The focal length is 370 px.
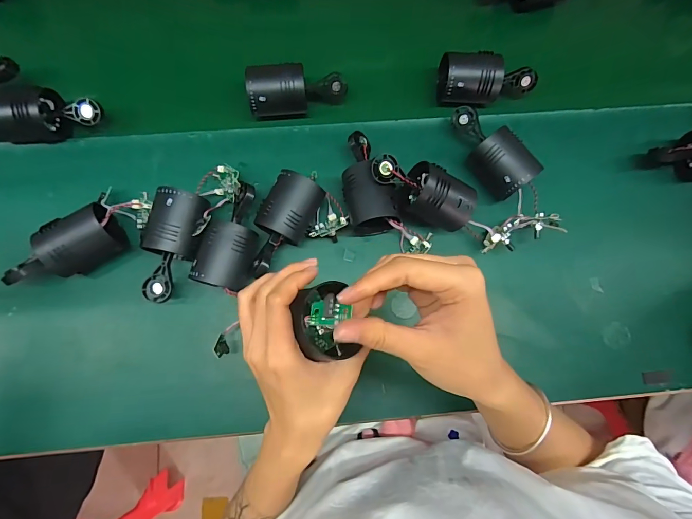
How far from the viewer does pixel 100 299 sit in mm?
416

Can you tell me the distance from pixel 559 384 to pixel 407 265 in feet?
1.001

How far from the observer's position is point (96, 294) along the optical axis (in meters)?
0.417

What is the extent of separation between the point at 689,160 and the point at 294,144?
48.8cm

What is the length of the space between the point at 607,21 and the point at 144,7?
37.84 inches

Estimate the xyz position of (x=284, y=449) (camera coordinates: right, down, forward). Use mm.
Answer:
(-46, 141, 277)

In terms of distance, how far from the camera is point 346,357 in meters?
0.273

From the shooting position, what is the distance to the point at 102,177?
0.446 m

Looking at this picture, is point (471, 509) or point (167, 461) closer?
point (471, 509)

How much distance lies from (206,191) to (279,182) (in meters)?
0.100

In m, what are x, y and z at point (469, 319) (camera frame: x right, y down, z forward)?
(0.071, 0.035, 0.215)

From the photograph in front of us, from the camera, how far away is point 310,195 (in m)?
0.392

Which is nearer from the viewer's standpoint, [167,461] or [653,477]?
[653,477]

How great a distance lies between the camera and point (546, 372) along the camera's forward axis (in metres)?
0.408

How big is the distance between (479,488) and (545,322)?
0.224 m

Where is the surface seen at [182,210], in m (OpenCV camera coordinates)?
(-0.165, -0.049, 0.377)

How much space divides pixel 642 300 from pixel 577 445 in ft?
0.698

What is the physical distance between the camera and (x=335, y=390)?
26.9 centimetres

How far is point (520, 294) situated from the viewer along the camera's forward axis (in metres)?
0.429

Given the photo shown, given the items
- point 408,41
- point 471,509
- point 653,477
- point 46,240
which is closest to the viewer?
point 471,509

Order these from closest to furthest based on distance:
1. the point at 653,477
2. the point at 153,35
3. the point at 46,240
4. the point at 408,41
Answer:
the point at 653,477 → the point at 46,240 → the point at 153,35 → the point at 408,41

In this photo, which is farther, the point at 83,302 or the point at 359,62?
the point at 359,62

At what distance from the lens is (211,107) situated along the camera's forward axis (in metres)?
1.053
